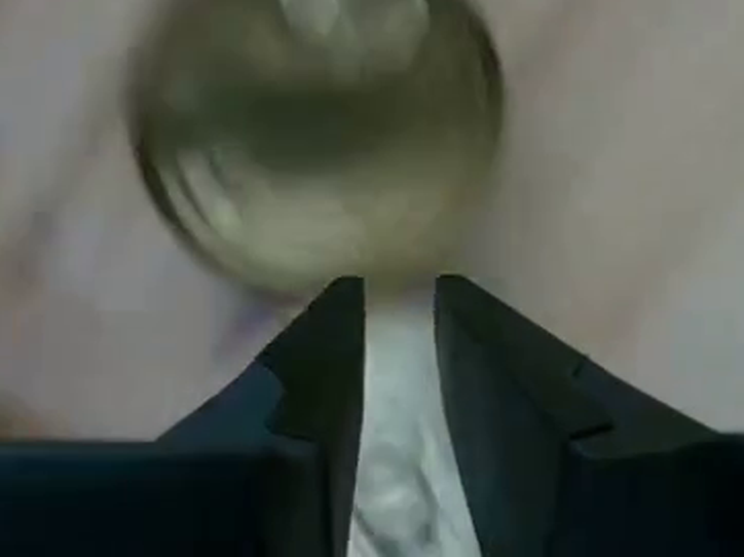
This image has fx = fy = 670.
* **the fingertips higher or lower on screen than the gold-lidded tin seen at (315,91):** Lower.
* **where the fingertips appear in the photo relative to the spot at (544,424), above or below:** Above.
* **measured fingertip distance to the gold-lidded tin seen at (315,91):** 8.0 cm.
